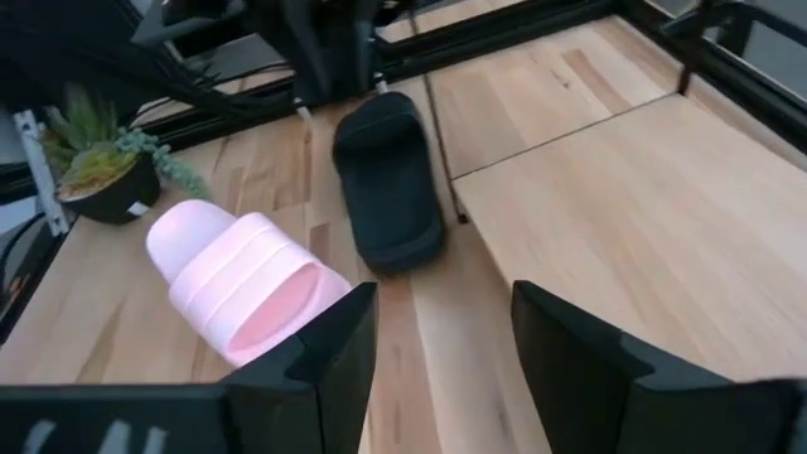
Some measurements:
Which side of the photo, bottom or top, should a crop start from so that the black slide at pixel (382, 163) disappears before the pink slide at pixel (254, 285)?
top
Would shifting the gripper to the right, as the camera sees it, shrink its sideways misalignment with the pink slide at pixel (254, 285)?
no
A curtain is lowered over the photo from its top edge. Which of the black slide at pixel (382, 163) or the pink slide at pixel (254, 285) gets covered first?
the black slide
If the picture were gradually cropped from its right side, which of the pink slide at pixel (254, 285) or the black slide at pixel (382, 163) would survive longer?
the pink slide
